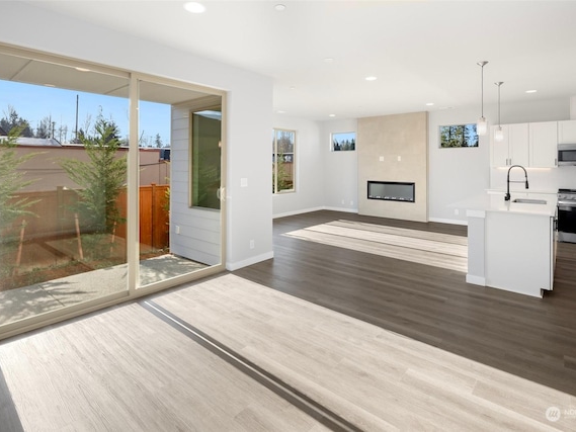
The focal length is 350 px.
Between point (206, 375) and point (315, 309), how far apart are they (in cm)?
136

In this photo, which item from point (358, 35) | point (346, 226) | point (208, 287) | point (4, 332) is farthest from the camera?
point (346, 226)

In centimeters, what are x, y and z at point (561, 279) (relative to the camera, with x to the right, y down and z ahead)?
(330, 77, 420)

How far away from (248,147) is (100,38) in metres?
2.06

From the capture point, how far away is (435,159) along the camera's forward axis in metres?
8.44

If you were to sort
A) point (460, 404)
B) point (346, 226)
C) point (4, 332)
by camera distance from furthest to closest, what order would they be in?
point (346, 226)
point (4, 332)
point (460, 404)

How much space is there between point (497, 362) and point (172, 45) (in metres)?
4.11

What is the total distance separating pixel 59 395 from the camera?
2.19 m

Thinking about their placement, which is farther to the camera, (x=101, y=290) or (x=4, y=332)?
(x=101, y=290)

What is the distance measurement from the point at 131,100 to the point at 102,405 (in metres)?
2.81

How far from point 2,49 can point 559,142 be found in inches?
309

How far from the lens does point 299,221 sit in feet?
28.9

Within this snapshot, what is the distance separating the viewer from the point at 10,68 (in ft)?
9.62

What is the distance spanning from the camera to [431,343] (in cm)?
275

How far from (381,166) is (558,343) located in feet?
22.8

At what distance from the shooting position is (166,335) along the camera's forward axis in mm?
2942

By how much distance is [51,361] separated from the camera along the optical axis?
2556 mm

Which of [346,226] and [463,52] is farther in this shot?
[346,226]

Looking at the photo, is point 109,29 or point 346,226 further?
point 346,226

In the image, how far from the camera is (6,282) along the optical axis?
9.88ft

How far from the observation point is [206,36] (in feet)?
11.5

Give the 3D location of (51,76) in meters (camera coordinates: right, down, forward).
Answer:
(-2.07, -1.22, 3.16)

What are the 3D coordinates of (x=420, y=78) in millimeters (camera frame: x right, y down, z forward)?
(1939, -2009, 5133)
